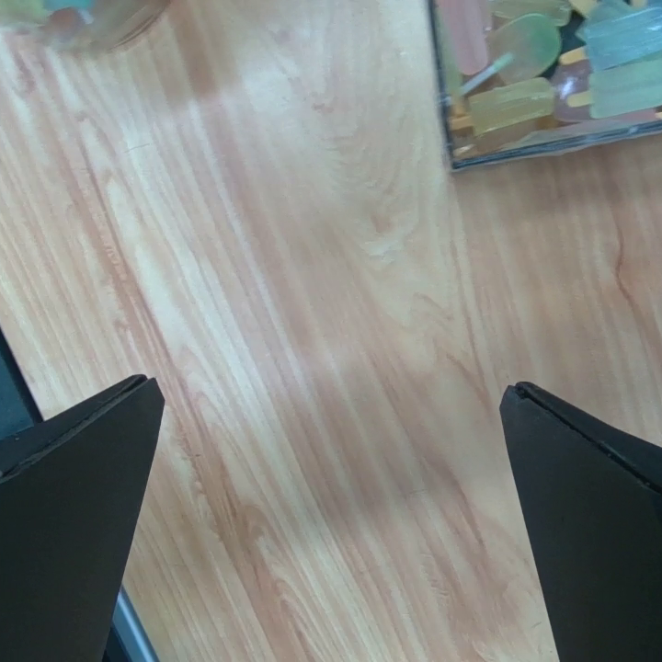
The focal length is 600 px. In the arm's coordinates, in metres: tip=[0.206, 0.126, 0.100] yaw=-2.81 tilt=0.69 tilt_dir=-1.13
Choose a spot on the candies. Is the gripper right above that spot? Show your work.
Candies: pixel (579, 70)
Going straight down, the gripper lands at: (352, 327)
Gap right in the picture ≈ 0.076 m
Gap up in the picture ≈ 0.091 m
Picture right, in the arm's axes = (cos(yaw), sin(yaw)) = (cos(-2.81), sin(-2.81)) = (-0.946, -0.326)
Picture up, in the arm's axes = (-sin(yaw), cos(yaw)) = (0.326, -0.946)
Move = gap right * picture right + gap up * picture up = 0.076 * (-0.946, -0.326) + 0.091 * (0.326, -0.946) = (-0.042, -0.111) m
New position = tip + move = (0.206, 0.126) + (-0.042, -0.111) = (0.164, 0.015) m
Length of the move = sqrt((-0.042)^2 + (-0.111)^2) = 0.119 m
Lined up (within 0.02 m)? 0.119 >= 0.02, so no
